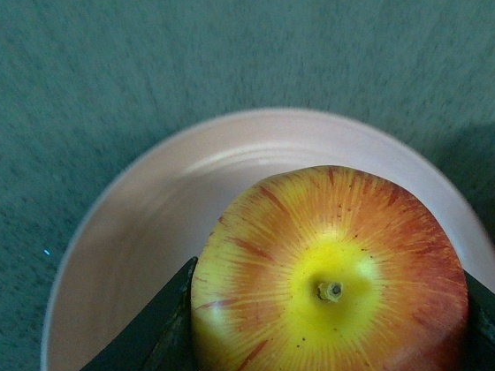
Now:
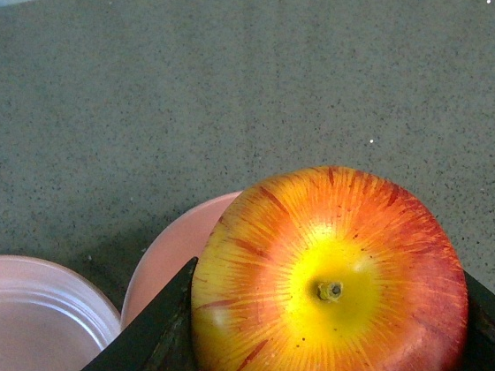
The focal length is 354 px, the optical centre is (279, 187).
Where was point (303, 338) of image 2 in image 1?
moved
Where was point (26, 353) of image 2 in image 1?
hidden
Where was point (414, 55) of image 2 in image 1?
out of view
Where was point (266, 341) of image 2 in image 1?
moved
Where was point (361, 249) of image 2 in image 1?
moved
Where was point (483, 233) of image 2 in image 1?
out of view
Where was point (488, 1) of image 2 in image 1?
out of view
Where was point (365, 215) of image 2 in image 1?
moved
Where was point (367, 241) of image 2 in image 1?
moved
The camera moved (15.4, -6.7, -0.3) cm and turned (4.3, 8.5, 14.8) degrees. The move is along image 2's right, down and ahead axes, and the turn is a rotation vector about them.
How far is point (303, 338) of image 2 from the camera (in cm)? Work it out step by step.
Match in image 1: it moved, so can't triangulate
Estimated depth ≈ 7.1 cm
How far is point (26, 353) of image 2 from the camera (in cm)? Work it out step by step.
Match in image 1: hidden, so can't triangulate
Estimated depth ≈ 19.8 cm
